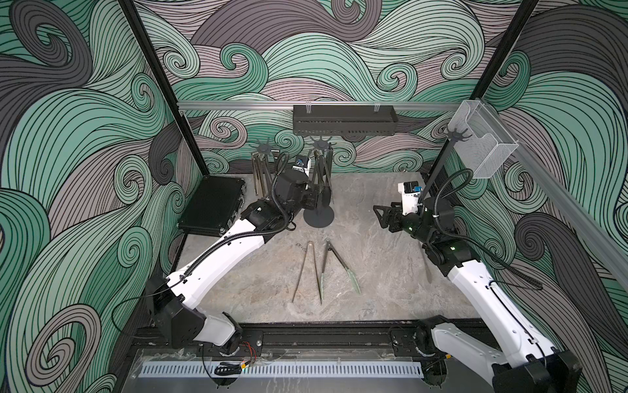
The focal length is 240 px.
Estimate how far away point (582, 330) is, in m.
0.59
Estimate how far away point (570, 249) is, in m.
0.62
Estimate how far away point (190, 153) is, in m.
1.13
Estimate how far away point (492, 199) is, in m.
0.89
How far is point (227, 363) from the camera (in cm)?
73.6
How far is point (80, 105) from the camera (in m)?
0.59
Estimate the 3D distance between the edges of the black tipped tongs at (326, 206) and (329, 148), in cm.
22.5
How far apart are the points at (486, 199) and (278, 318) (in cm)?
88.7
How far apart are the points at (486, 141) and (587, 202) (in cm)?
29.8
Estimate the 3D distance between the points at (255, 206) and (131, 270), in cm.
55.6
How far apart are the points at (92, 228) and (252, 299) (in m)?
0.52
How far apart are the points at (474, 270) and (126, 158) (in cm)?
98.1
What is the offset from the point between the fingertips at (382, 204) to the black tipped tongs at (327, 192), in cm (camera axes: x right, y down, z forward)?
-17.0, -4.2, 10.6
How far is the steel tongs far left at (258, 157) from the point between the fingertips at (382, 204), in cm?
41.9
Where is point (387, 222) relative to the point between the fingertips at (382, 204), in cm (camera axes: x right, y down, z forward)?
-1.1, 4.6, -8.0
